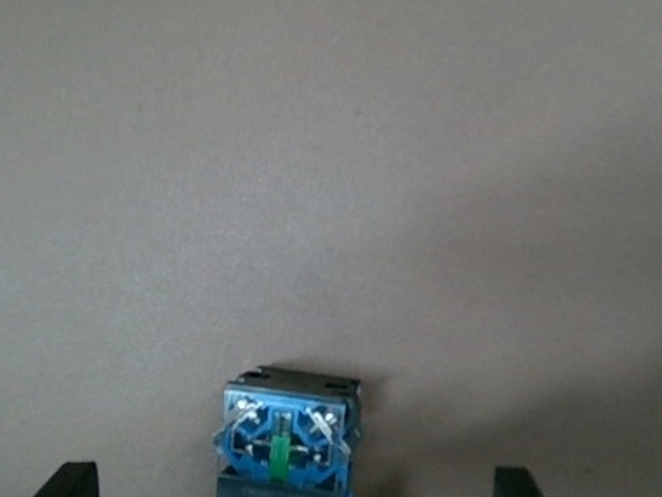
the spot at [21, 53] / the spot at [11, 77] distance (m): 0.009
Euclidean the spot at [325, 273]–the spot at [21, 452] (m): 0.122
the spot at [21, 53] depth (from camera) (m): 0.223
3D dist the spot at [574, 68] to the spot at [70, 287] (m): 0.171
